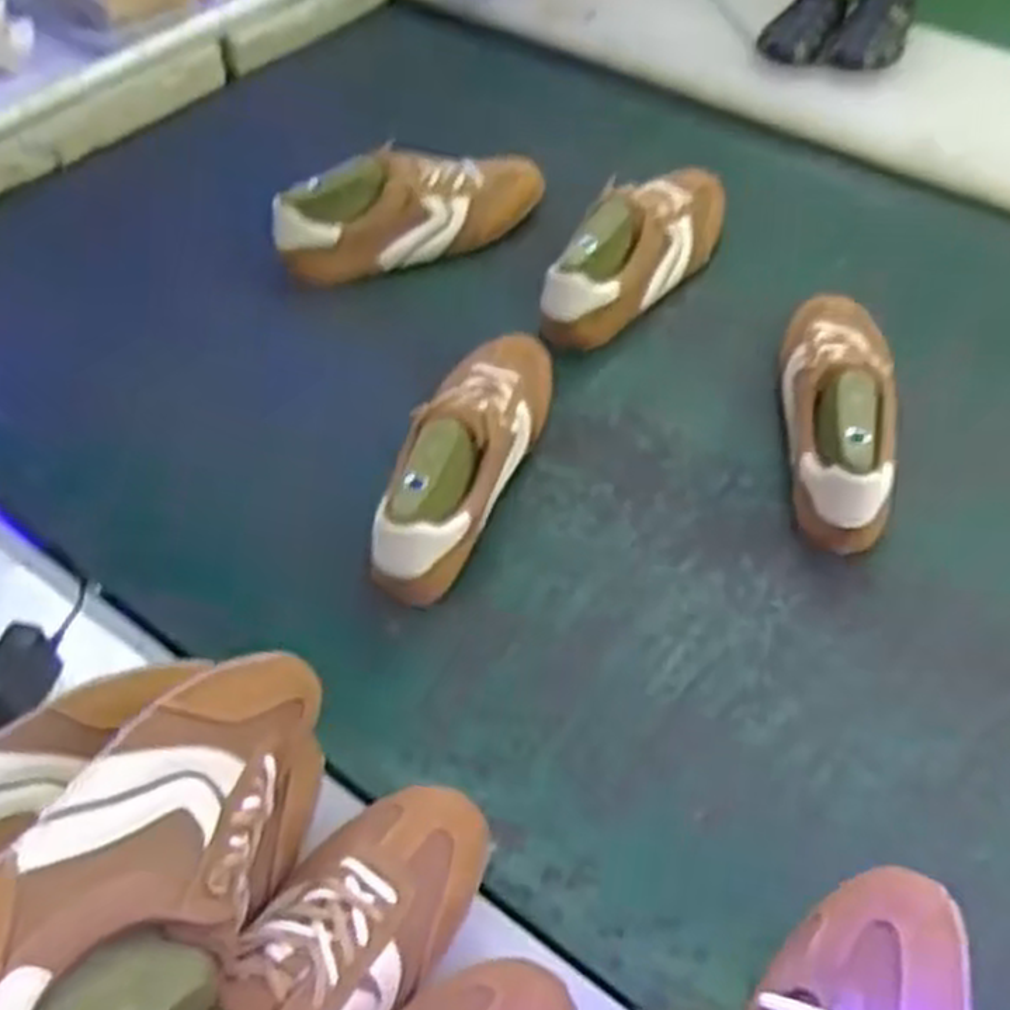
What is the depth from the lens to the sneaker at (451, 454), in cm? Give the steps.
Edges: (534, 336), (387, 592)
Physical size across the line of sight ≈ 22.2 cm
Apparent size = √((534 - 387)² + (592 - 336)²) = 295 px
Focal length ≈ 1100 px
Depth = focal length × physical size / apparent size = 1100 × 22.2 / 295 = 82.8 cm
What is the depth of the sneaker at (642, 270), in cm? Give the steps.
Edges: (540, 329), (722, 183)
Physical size across the line of sight ≈ 21.1 cm
Apparent size = √((722 - 540)² + (329 - 183)²) = 233 px
Depth = focal length × physical size / apparent size = 1100 × 21.1 / 233 = 99.6 cm
